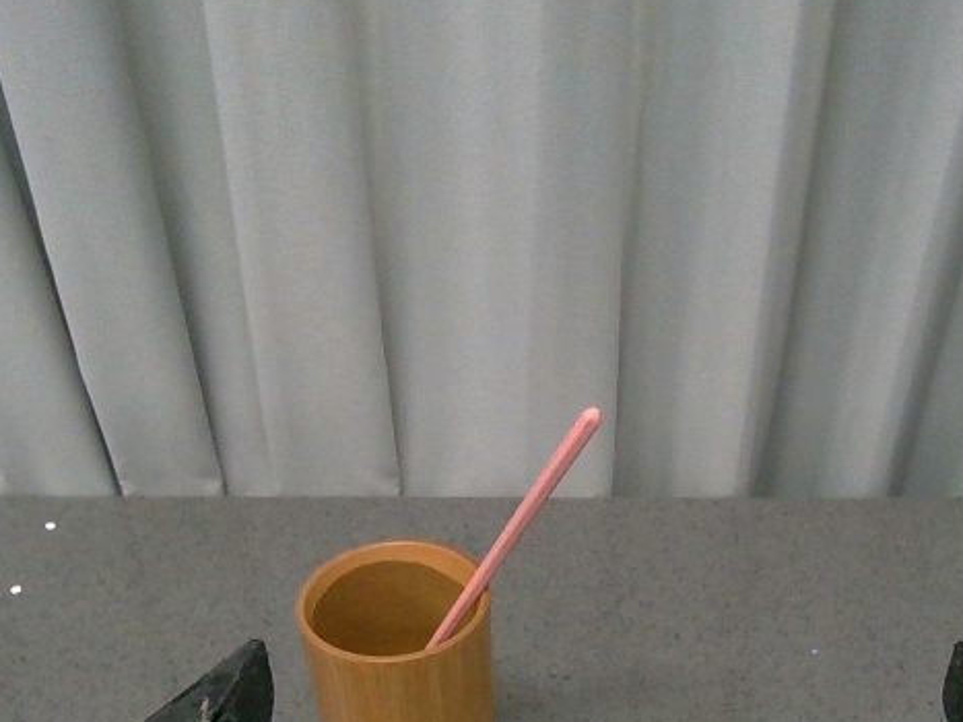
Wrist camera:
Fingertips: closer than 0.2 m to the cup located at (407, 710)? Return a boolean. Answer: False
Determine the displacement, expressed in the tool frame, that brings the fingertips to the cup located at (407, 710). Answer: Left 0.056 m / down 0.175 m / forward 0.162 m
